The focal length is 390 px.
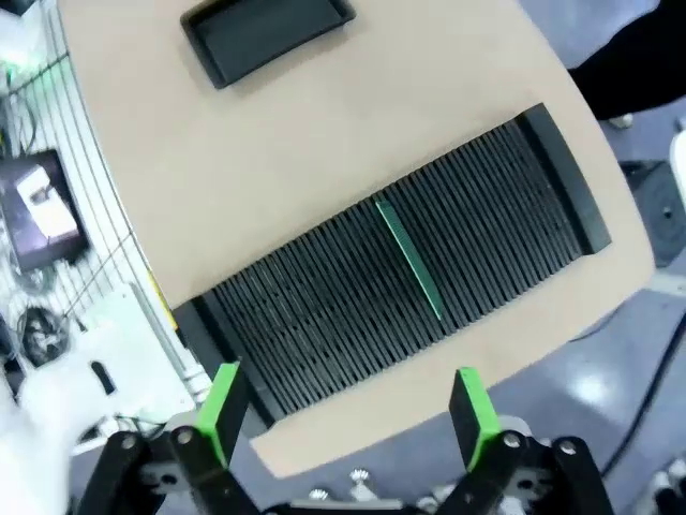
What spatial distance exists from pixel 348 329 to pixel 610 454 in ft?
5.576

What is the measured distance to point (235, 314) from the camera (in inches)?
16.75

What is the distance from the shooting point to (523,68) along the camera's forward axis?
399 mm

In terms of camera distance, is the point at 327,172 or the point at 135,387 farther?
the point at 135,387

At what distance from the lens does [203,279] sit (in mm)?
447

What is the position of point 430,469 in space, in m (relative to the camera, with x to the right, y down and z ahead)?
(0.348, 0.797, 1.347)

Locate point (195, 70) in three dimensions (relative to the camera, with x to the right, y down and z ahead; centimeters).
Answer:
(-19.1, -25.7, 42.9)

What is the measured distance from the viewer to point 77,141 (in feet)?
1.933

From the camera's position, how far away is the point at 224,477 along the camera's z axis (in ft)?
0.278

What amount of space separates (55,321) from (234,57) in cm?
59.8

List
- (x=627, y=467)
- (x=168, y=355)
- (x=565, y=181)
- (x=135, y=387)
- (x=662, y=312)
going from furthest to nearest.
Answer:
(x=627, y=467) → (x=662, y=312) → (x=168, y=355) → (x=135, y=387) → (x=565, y=181)

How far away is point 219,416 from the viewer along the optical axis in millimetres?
112

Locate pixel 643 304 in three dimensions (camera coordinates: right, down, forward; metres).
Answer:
(1.251, 0.151, 1.238)

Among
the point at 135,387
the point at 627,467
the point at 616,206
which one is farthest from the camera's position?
the point at 627,467

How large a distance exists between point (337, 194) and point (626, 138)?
147.0 cm

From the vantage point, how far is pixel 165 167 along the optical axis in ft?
1.445

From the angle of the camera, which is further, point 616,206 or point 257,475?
point 257,475

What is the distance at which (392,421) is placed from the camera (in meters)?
0.444

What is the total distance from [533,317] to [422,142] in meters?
0.245

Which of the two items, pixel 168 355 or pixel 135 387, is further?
pixel 168 355

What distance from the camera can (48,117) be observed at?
1.944ft

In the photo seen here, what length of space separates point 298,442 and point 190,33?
0.538 m

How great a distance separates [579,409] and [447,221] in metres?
1.393
